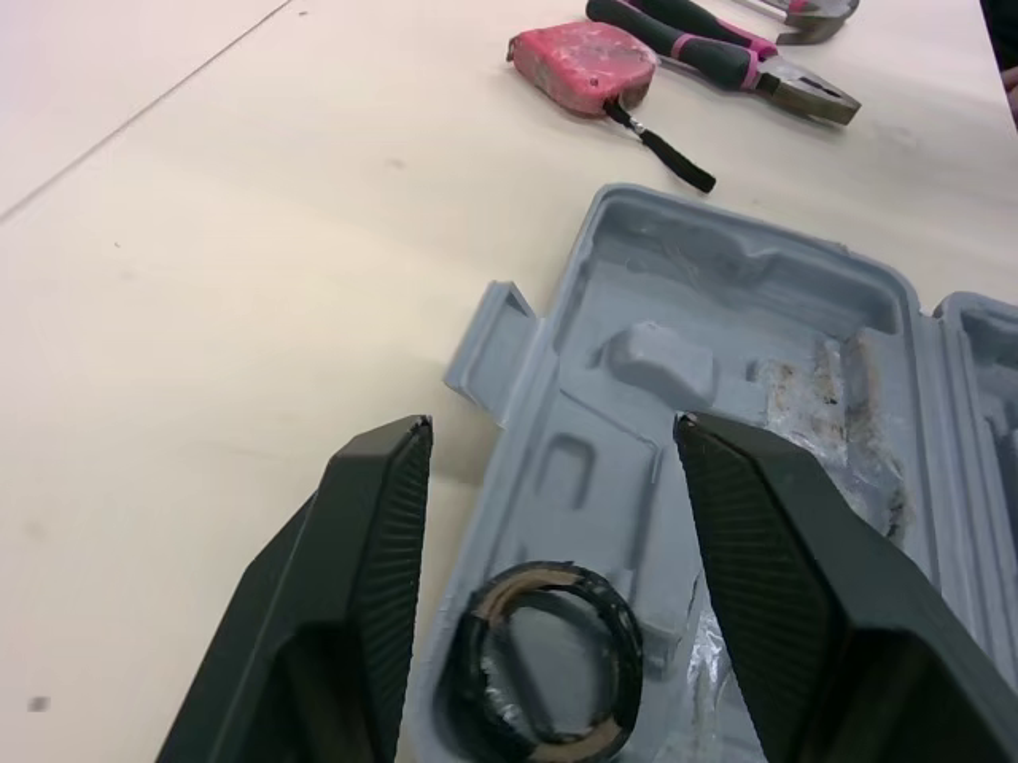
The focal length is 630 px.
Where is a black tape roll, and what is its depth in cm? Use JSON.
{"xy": [489, 735], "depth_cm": 13.2}
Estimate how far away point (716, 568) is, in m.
0.087
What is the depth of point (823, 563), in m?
0.060
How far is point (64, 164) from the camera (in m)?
0.253
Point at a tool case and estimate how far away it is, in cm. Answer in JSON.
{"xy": [691, 305], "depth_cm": 22.3}
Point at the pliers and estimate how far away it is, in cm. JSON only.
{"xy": [684, 32], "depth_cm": 33.1}
